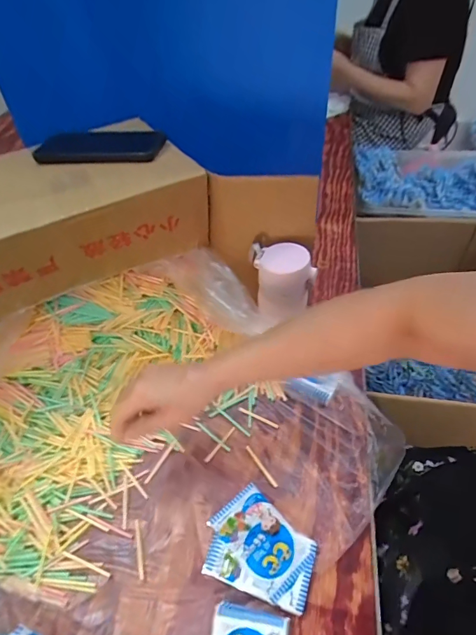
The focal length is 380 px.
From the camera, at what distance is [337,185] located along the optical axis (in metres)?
0.991

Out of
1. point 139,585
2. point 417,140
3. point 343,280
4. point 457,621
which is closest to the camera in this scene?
point 457,621

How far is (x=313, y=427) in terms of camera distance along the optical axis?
51.5 cm

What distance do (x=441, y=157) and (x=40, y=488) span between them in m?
1.401

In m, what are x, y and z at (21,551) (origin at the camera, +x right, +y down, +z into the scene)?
(-0.245, 0.265, 0.430)

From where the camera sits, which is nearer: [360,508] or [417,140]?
[360,508]

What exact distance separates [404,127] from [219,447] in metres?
1.310

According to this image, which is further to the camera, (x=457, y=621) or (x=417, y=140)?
(x=417, y=140)

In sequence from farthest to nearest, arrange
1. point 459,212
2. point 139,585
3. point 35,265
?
point 459,212 → point 35,265 → point 139,585

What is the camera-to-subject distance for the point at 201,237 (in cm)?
55.5

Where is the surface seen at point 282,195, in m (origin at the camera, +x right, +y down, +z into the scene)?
(0.056, -0.152, 0.471)

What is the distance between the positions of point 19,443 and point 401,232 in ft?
3.169

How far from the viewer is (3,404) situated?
0.513m

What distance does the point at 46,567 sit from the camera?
425 mm

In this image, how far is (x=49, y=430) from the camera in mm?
514

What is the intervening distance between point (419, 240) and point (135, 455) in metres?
0.901

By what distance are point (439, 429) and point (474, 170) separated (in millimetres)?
908

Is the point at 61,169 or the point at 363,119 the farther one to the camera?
the point at 363,119

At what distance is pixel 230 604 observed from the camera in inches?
15.19

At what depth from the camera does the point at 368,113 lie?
1.394 meters

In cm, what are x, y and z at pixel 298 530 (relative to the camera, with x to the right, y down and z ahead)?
(7.0, 24.5, 43.5)

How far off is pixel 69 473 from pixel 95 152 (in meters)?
0.417

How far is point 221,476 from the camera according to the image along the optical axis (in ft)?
1.585
